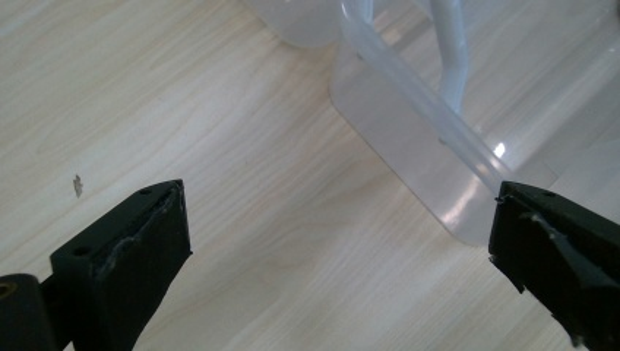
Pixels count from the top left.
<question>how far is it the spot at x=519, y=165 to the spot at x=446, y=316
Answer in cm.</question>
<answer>Around 13 cm.</answer>
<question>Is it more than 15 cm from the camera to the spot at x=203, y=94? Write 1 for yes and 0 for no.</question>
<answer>1</answer>
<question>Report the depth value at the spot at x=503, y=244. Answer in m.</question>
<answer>Approximately 0.09 m.</answer>
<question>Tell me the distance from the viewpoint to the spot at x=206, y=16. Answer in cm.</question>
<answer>25 cm.</answer>
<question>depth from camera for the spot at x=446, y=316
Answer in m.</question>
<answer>Roughly 0.22 m from the viewpoint.</answer>
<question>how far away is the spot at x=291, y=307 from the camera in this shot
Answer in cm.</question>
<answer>It's 22 cm away.</answer>
